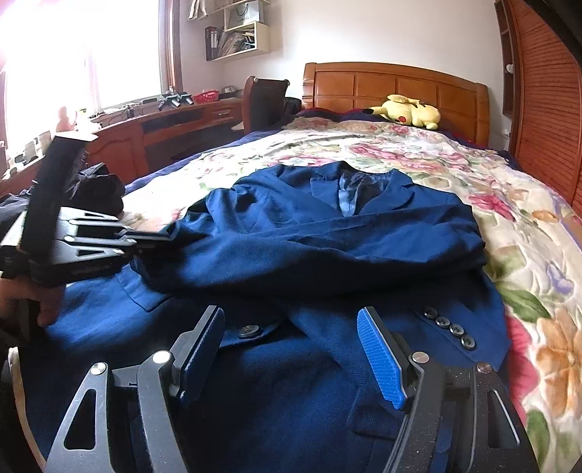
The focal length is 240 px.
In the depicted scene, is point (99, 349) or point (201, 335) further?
point (99, 349)

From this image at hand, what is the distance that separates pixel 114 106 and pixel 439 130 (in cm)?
218.0

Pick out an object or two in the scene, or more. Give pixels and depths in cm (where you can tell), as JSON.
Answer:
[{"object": "floral bedspread", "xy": [427, 157]}, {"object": "desk", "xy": [159, 130], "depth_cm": 111.1}, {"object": "yellow plush toy", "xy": [408, 110], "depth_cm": 119.2}, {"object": "jacket", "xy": [331, 234], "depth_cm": 26.5}, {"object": "button", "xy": [249, 330], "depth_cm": 17.0}, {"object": "wooden headboard", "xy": [392, 84], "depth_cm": 131.7}]

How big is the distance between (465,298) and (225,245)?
237mm

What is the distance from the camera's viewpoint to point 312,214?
325mm

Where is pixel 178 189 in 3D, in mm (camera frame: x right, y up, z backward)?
(-270, 115, -513)

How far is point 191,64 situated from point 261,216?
6.724 ft

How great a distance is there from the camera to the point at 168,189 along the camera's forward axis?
52.3cm

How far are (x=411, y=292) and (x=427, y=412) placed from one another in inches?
6.38

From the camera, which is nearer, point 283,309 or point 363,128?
point 283,309

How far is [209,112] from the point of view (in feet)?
4.674

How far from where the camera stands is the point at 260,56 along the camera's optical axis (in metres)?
1.661

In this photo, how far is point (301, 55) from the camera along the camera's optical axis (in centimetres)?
153.4

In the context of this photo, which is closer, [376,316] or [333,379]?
[376,316]

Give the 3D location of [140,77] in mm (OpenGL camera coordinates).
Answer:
(-1152, 1255, -1225)

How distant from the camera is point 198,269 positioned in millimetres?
196

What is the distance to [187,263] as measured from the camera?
206mm

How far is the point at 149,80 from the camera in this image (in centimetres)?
130.4
